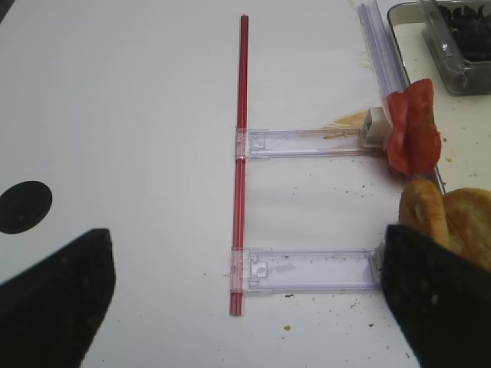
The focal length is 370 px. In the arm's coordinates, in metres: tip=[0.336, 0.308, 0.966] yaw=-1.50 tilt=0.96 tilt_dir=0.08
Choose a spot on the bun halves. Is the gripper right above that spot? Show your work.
Bun halves: pixel (441, 218)
Going straight down, the gripper lands at: (253, 350)
Gap right in the picture ≈ 0.127 m
Gap up in the picture ≈ 0.064 m
Picture right, in the arm's axes = (cos(yaw), sin(yaw)) = (cos(-1.50), sin(-1.50)) = (0.071, -0.997)
Picture up, in the arm's axes = (-sin(yaw), cos(yaw)) = (0.997, 0.071)
Move = gap right × picture right + gap up × picture up = 0.127 × (0.071, -0.997) + 0.064 × (0.997, 0.071) = (0.073, -0.122) m
Target = tip + move = (0.336, 0.308) + (0.073, -0.122) = (0.409, 0.186) m
Length of the move = √(0.073² + (-0.122)²) = 0.142 m
Lined up (within 0.02 m)? 0.142 ≥ 0.02, so no
